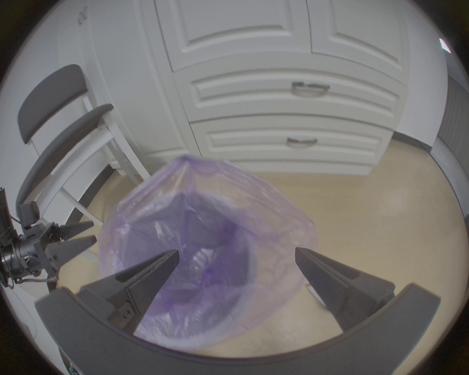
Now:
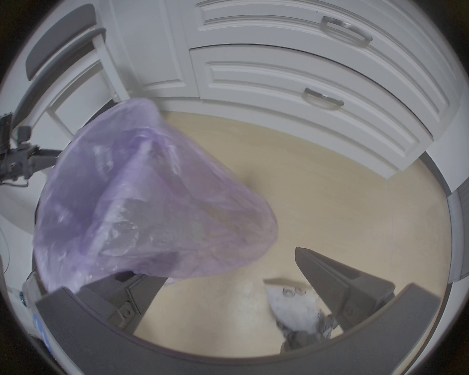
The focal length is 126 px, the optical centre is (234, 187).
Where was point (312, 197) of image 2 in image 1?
[315, 216]
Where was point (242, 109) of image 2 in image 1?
[241, 163]
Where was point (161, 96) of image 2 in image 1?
[165, 161]
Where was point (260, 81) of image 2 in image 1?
[252, 141]
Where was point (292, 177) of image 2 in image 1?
[296, 206]
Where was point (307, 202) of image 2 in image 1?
[313, 220]
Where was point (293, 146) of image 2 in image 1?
[288, 181]
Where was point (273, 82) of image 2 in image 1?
[262, 140]
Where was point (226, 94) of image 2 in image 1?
[226, 154]
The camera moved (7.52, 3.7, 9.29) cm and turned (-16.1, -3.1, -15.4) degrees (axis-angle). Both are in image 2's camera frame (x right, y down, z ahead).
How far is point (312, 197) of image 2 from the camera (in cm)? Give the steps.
In image 1: (315, 216)
Lens distortion: too large to triangulate
Depth ≈ 30.0 cm
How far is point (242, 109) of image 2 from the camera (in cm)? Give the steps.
In image 1: (241, 163)
Lens distortion: too large to triangulate
Depth ≈ 40.1 cm
